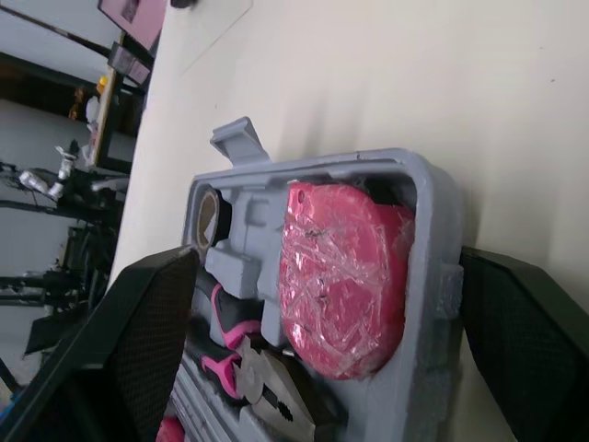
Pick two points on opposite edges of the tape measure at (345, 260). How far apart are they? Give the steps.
Actual size ≈ 5.6 cm
Opposite edges: (333, 379), (353, 186)
Apparent size = √((353 - 333)² + (379 - 186)²) = 194 px
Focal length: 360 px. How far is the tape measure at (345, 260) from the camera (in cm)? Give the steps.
Distance from the camera = focal length × actual size / apparent size = 360 × 5.6 / 194 = 10.4 cm
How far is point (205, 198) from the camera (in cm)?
22.2
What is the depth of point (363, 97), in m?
0.153
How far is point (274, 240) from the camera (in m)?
0.161
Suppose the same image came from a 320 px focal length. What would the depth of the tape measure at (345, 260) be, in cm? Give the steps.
Distance from the camera = focal length × actual size / apparent size = 320 × 5.6 / 194 = 9.2 cm
